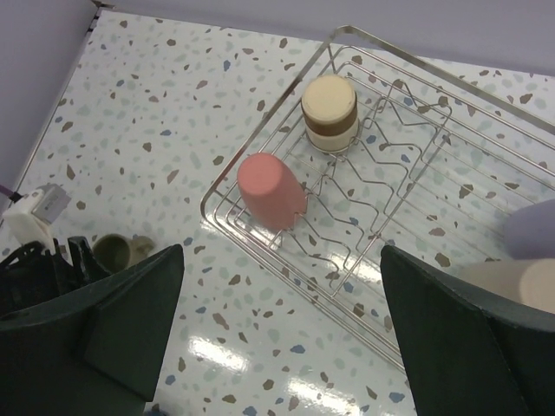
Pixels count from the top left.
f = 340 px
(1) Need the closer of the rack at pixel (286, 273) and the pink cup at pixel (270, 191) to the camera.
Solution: The pink cup is closer.
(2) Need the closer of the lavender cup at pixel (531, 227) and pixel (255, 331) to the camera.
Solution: The lavender cup at pixel (531, 227) is closer.
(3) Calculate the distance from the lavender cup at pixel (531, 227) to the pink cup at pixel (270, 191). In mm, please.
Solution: Somewhere around 286 millimeters.
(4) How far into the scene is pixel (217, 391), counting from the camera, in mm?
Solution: About 462 millimeters.
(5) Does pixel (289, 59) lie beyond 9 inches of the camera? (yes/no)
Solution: Yes.
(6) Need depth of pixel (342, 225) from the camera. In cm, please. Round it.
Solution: That's 48 centimeters.
